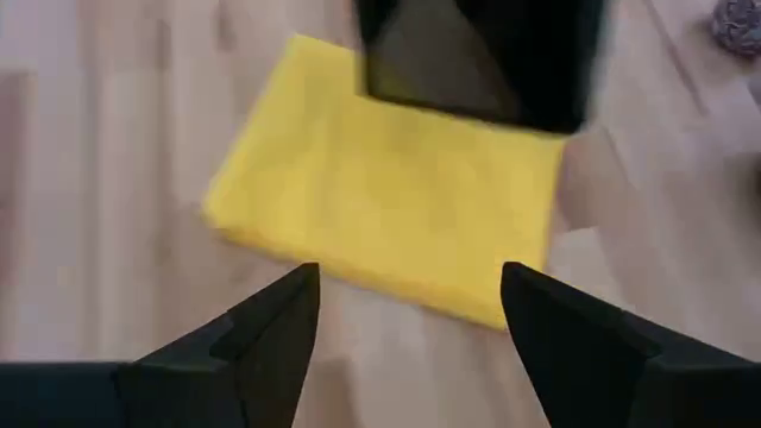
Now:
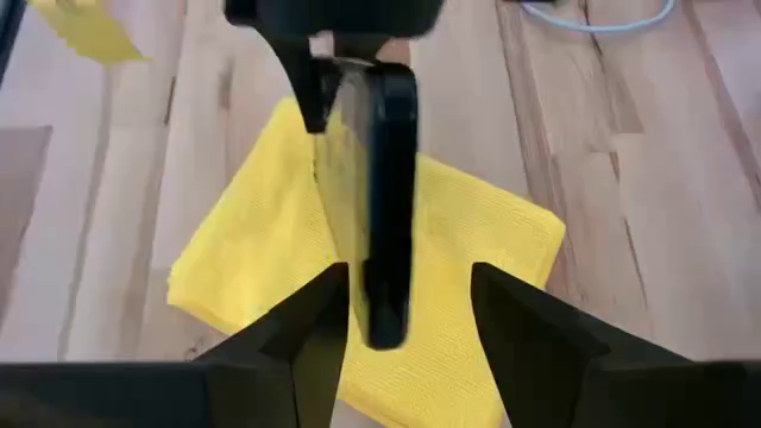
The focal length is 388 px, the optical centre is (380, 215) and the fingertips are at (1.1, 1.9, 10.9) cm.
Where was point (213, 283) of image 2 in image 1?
[257, 203]
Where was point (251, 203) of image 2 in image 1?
[281, 128]
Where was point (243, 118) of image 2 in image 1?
[249, 59]
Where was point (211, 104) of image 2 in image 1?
[211, 46]
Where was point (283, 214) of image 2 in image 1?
[315, 140]
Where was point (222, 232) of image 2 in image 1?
[257, 155]
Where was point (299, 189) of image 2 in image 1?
[328, 116]
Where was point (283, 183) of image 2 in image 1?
[310, 111]
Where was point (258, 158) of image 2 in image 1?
[281, 85]
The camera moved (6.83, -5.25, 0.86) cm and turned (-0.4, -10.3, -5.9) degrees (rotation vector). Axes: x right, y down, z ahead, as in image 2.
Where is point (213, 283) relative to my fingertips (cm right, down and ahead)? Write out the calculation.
Match in image 1: (257, 203)
Lens distortion: small
Corrected for the turn = (257, 203) rotated by (0.4, 10.3, 5.9) degrees = (332, 192)
Disparity in x = 332 - 213 = 119 px
Pixels from centre = 332 - 380 = -48 px
Depth = (focal length · move right - pixels from centre · move ahead) / disparity = (388 · 6.83 - (-48) · 0.86) / 119 = (2650.04 - (-41.28)) / 119 = 2691.32 / 119 = 22.6 cm
Right of the camera = (x - centre x) · depth / focal length = (213 - 380) · 22.6 / 388 = -9.7 cm
Down from the camera = (y - centre y) · depth / focal length = (283 - 215) · 22.6 / 388 = 4.0 cm
From the fingertips = (right, down, depth) - fingertips = (-9.7, 4.0, 22.6) - (1.1, 1.9, 10.9) = (-10.8, 2.1, 11.7) cm
Between the fingers? no
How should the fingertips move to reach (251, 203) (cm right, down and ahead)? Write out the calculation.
Match in image 1: (281, 128)
Lens distortion: small
Corrected for the turn = (281, 128) rotated by (0.4, 10.3, 5.9) degrees = (362, 122)
Disparity in x = 362 - 251 = 111 px
Pixels from centre = 362 - 380 = -18 px
Depth = (focal length · move right - pixels from centre · move ahead) / disparity = (388 · 6.83 - (-18) · 0.86) / 111 = (2650.04 - (-15.48)) / 111 = 2665.52 / 111 = 24.0 cm
Right of the camera = (x - centre x) · depth / focal length = (251 - 380) · 24.0 / 388 = -8.0 cm
Down from the camera = (y - centre y) · depth / focal length = (203 - 215) · 24.0 / 388 = -0.7 cm
From the fingertips = (right, down, depth) - fingertips = (-8.0, -0.7, 24.0) - (1.1, 1.9, 10.9) = (-9.1, -2.6, 13.1) cm
Between the fingers? no
